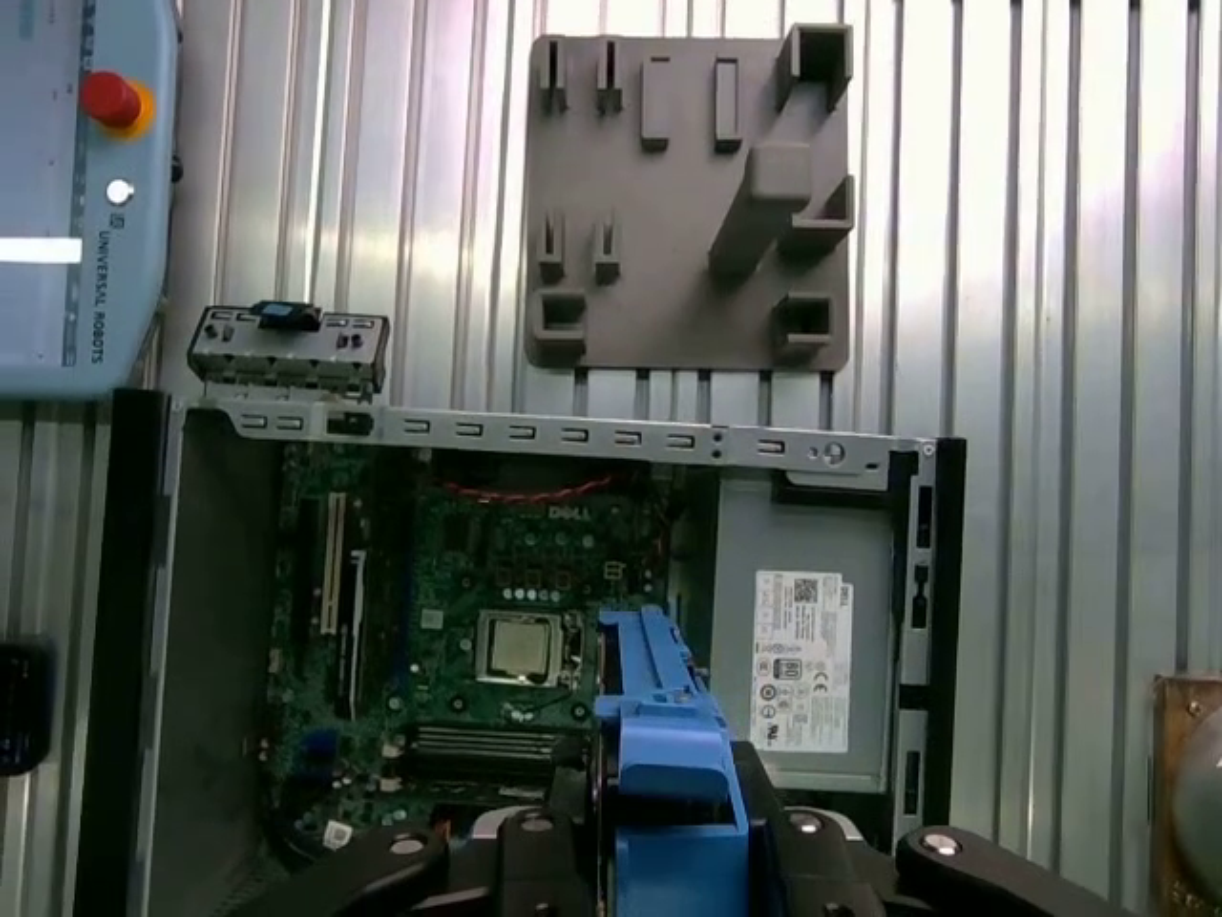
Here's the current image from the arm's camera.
Question: Give me the depth of the grey holder plate at x=673, y=148. (in m)
Answer: 0.483 m

Question: Judging by the image, how wide do you think the grey holder plate at x=673, y=148 is (m)?
Answer: 0.201 m

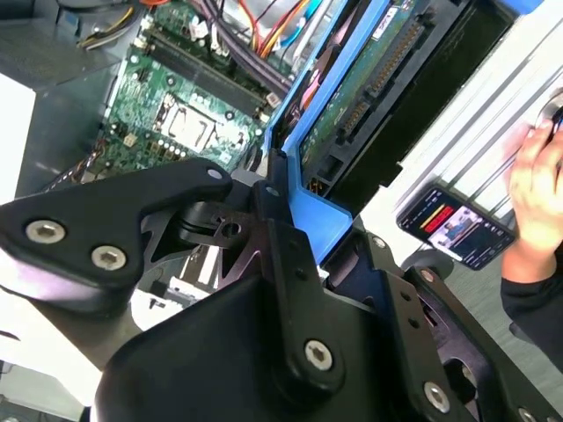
Question: Give me the depth of the phone at x=438, y=219. (in m)
Answer: 0.472 m

Question: Judging by the image, how wide do you think the phone at x=438, y=219 is (m)?
Answer: 0.075 m

